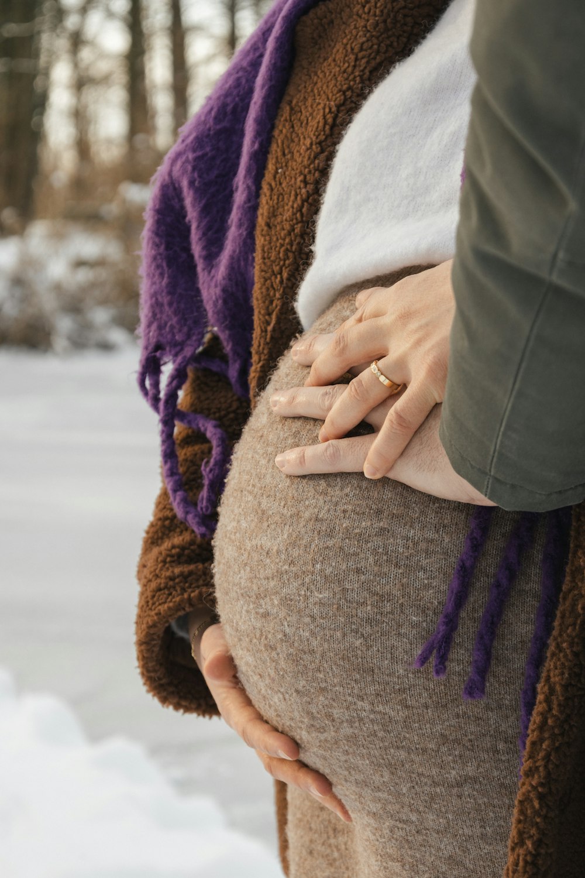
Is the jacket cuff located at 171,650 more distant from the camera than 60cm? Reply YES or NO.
YES
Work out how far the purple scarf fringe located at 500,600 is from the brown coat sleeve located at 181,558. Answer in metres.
A straight line from the purple scarf fringe located at 500,600 to the brown coat sleeve located at 181,558 would be 0.315m long.
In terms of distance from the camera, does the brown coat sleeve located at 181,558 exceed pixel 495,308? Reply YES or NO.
YES
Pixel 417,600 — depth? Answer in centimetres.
The distance between the lens and pixel 417,600 is 76.3cm.
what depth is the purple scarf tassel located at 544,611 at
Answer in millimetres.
The purple scarf tassel located at 544,611 has a depth from the camera of 744mm.
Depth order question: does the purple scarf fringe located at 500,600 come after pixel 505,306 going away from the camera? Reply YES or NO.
YES
